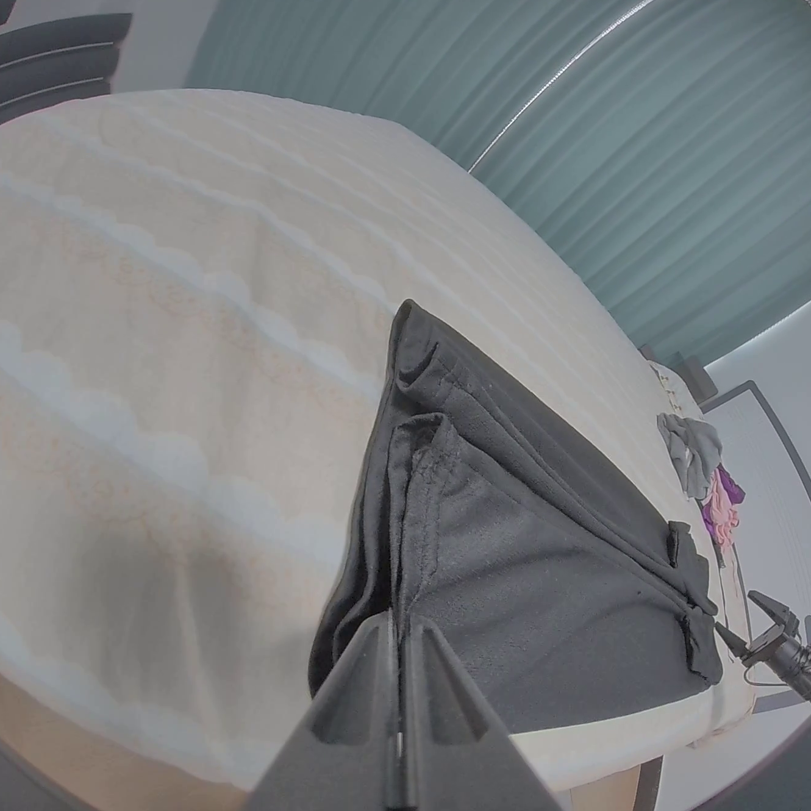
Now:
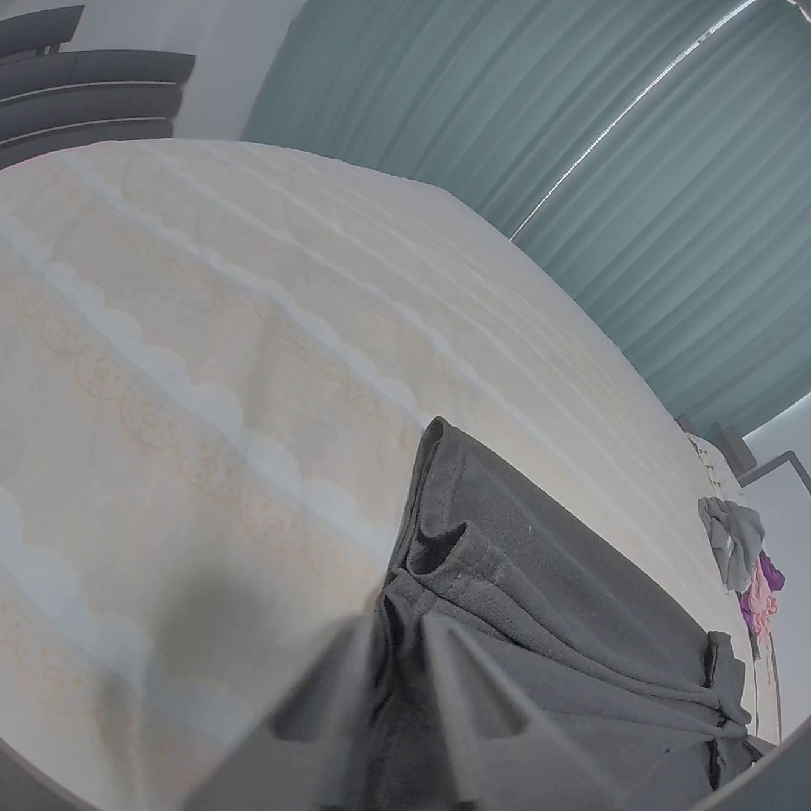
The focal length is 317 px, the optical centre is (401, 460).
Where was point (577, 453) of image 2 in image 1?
[532, 351]
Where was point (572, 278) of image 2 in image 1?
[532, 209]
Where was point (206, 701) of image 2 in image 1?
[239, 496]
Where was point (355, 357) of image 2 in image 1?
[331, 258]
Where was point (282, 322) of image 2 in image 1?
[268, 231]
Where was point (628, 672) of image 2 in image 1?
[590, 520]
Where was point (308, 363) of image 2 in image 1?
[294, 260]
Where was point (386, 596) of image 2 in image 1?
[377, 422]
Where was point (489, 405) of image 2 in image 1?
[450, 303]
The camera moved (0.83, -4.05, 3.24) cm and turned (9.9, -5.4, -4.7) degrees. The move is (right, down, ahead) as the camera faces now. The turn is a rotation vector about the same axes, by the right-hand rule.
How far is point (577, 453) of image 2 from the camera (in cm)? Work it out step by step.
Same point in image 1: (532, 351)
Lens distortion: too large to triangulate
Depth by eye ≈ 26.5 cm
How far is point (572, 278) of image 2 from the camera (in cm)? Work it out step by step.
Same point in image 1: (532, 209)
Lens distortion: too large to triangulate
Depth by eye ≈ 125.1 cm
